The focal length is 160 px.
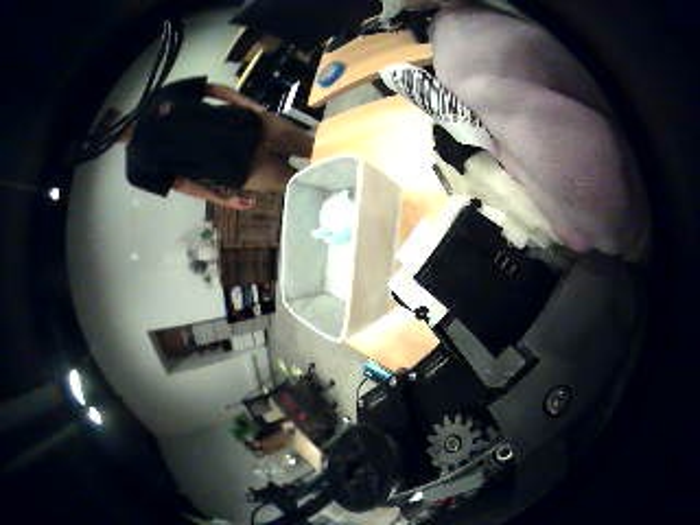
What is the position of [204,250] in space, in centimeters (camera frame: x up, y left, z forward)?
(9.7, 186.1, 163.2)

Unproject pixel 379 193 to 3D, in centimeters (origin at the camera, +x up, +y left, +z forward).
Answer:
(11.8, -5.4, 28.2)

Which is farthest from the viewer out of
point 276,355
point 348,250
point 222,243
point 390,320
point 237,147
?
point 276,355

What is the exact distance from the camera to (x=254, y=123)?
1.679 ft

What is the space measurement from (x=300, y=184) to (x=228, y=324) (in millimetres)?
2769

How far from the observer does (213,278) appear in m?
1.768

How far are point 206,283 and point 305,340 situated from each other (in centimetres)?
154.8

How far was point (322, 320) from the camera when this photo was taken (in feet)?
1.167

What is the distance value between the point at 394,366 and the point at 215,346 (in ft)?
10.695

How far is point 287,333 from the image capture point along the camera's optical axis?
2.318 metres

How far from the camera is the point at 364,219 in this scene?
260 millimetres

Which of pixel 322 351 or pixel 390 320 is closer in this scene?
pixel 390 320

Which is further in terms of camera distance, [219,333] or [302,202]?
[219,333]

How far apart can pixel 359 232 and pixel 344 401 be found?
2238 mm

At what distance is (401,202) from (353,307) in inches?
10.07

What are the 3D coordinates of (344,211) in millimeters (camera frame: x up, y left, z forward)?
(107, 12, 362)

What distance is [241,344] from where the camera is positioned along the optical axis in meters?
2.473

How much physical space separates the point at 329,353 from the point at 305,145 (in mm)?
1959

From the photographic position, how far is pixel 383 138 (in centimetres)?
36.7

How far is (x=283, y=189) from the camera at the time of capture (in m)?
0.910

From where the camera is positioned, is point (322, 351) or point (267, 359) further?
point (267, 359)

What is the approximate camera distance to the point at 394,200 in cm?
33.0

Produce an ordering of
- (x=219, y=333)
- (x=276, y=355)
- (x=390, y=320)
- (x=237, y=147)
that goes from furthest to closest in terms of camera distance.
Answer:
(x=276, y=355) → (x=219, y=333) → (x=237, y=147) → (x=390, y=320)
